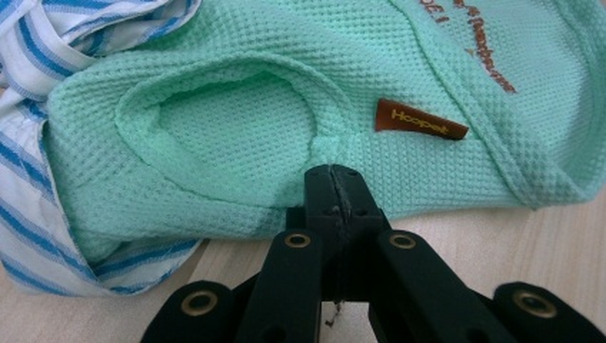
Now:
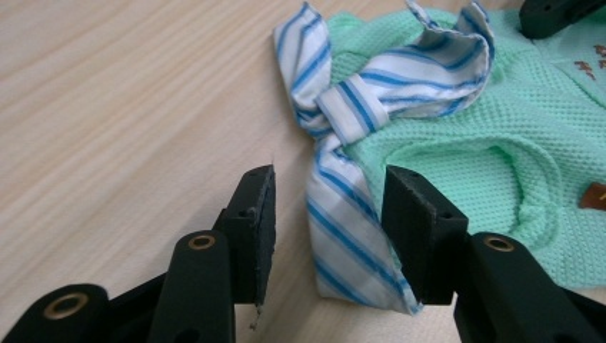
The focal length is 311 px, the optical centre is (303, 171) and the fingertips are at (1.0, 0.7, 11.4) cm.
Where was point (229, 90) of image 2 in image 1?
out of view
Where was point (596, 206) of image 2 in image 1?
[393, 126]
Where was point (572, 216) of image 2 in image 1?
[366, 143]
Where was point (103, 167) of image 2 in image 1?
out of view
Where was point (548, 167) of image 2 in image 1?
[328, 88]
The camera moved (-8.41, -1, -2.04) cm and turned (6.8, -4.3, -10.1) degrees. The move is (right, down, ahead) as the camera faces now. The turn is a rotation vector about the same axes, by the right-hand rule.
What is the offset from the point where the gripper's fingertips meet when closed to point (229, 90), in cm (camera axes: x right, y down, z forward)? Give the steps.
Same point in image 1: out of view, so can't triangulate
Depth by eye ≈ 15.0 cm
Right of the camera = (x - centre x) * depth / focal length = (229 - 303) * 15.0 / 311 = -3.6 cm
Down from the camera = (y - centre y) * depth / focal length = (90 - 171) * 15.0 / 311 = -3.9 cm
Offset = (right, down, depth) - fingertips = (-3.6, -3.9, 15.0) - (1.0, 0.7, 11.4) = (-4.6, -4.6, 3.6) cm
Between the fingers? no
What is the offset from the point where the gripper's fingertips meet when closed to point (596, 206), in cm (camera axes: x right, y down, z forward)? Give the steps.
Same point in image 1: (393, 126)
Lens distortion: small
Without the rotation = (393, 126) rotated by (-6.8, 4.3, 10.1) degrees = (421, 181)
Disparity in x = 421 - 596 = -175 px
Pixels from centre = 421 - 303 = 118 px
Depth = (focal length * move right - pixels from centre * move ahead) / disparity = (311 * (-8.41) - 118 * (-2.04)) / (-175) = (-2615.51 - (-240.72)) / (-175) = -2374.79 / (-175) = 13.6 cm
Right of the camera ≈ 13.0 cm
Down from the camera ≈ 1.5 cm
Offset = (right, down, depth) - fingertips = (13.0, 1.5, 13.6) - (1.0, 0.7, 11.4) = (12.0, 0.8, 2.2) cm
Between the fingers? no
